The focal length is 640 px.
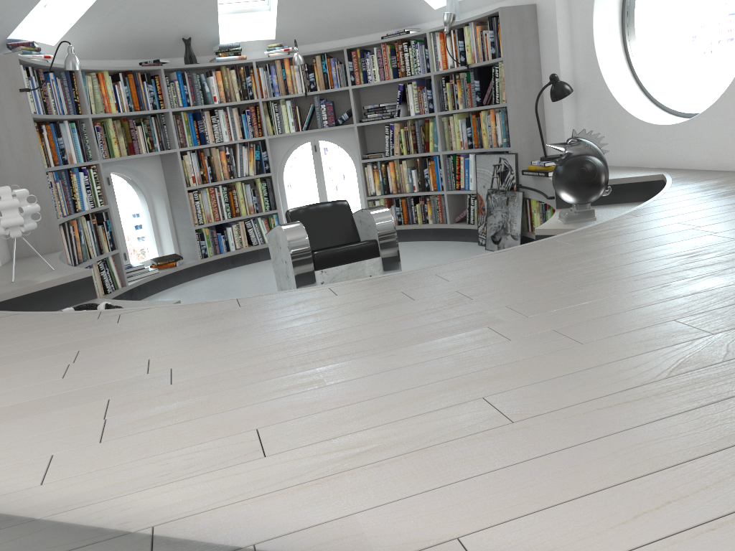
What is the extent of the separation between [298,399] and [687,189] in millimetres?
2866

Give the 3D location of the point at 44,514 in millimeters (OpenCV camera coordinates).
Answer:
(-582, 465, 1148)

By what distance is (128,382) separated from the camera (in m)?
1.75

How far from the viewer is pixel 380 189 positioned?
6720mm

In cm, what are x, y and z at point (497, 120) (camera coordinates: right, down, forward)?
(116, -121, 566)

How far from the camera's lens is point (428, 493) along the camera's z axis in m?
1.05

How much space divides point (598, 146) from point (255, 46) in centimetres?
412

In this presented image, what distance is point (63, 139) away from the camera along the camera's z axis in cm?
503

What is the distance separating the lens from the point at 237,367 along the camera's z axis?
1.75m

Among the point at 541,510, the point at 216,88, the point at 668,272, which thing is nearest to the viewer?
the point at 541,510

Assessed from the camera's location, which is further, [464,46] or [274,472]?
[464,46]

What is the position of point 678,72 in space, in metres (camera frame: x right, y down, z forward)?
(10.32, -6.11, 21.10)

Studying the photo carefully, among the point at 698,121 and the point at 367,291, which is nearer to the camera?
the point at 367,291

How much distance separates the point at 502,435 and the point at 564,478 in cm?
18

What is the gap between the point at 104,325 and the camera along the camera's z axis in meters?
2.38

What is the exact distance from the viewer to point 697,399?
123 cm

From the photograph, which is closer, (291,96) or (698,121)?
(698,121)

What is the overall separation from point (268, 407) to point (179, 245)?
537 cm

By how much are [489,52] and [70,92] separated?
3532 millimetres

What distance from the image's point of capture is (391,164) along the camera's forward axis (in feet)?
21.6

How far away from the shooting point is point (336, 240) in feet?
16.3

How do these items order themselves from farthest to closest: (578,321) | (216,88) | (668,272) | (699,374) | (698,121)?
(216,88)
(698,121)
(668,272)
(578,321)
(699,374)

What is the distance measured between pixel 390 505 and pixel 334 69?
596cm
